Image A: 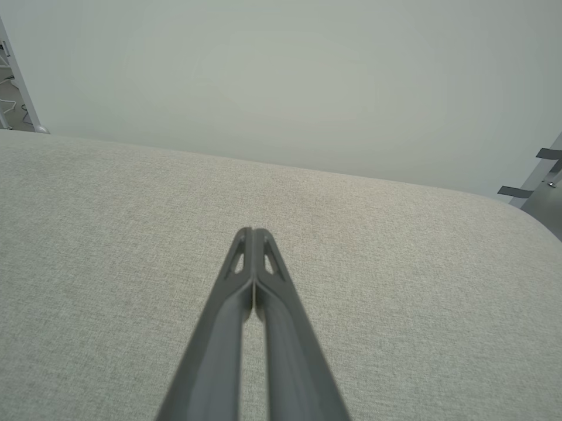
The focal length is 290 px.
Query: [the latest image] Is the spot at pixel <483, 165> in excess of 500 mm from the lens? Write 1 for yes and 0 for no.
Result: 1
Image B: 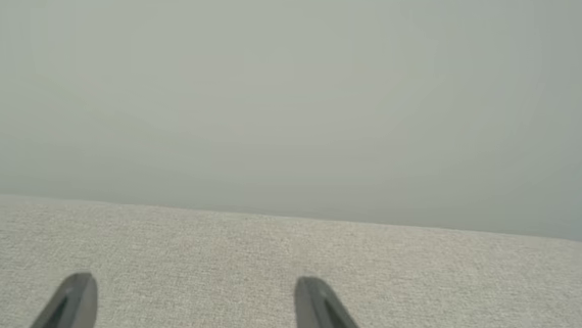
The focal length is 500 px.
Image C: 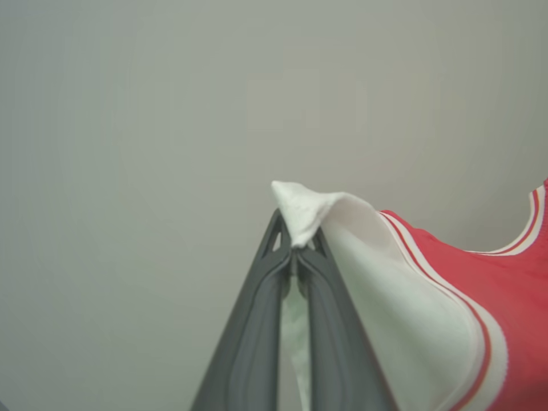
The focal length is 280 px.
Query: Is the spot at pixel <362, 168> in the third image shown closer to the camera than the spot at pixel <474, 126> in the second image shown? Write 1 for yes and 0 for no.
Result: 1
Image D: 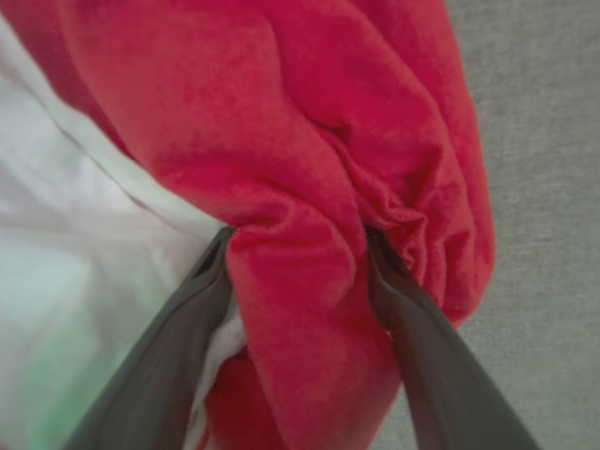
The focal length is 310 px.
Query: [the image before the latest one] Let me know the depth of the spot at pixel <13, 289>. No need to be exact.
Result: around 391 mm
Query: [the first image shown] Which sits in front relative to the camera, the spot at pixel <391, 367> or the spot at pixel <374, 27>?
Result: the spot at pixel <391, 367>
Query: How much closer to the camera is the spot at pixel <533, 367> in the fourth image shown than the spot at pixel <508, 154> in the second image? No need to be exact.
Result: 530 mm
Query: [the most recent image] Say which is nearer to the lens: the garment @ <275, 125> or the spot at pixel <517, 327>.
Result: the garment @ <275, 125>
